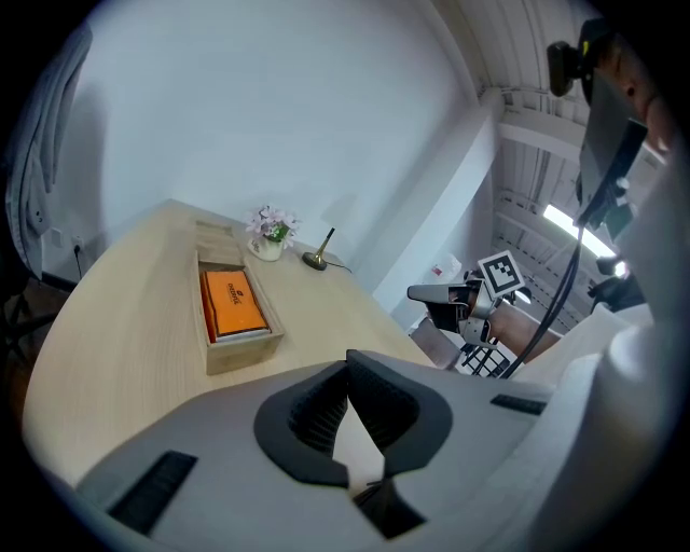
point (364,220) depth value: 1.101 meters
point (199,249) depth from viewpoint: 0.278 meters
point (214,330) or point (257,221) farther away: point (257,221)
